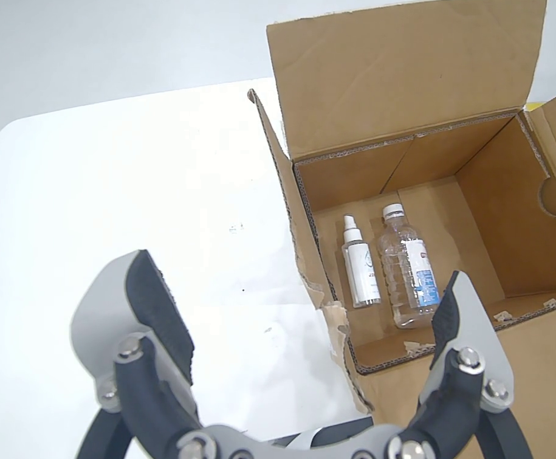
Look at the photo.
### What's the camera depth reading for the white spray bottle located at [361, 264]? Report lengths in inches. Reply in plain English.
Close to 15.9 in.

### How far does the point at [387, 120] lie from the point of view of this shot? Report lengths in inches. Reply in plain English.
Close to 12.7 in.

### How far is the point at [116, 24] away from the white spray bottle located at [361, 264]? Report lengths in inches. Reply in plain English.
Looks like 67.2 in.

### Q: distance between the point at [329, 425] and the point at [333, 378]? Report lengths in inches. Reply in plain English.
Best guess: 2.6 in.

### As seen in the photo, which lies farther from the camera: the point at [116, 24] or the point at [504, 256]? Reply in plain English.
Probably the point at [116, 24].

### the point at [329, 425] further from lens than the point at [414, 179]
True or false?
false

### Find the distance between the point at [16, 443] and the camera. Report lengths in inches. Reply in plain English.
I'd say 15.3 in.

### From the camera, how far is the point at [333, 378]? Report lengths in inches. Reply in plain English.
It's roughly 15.6 in from the lens.

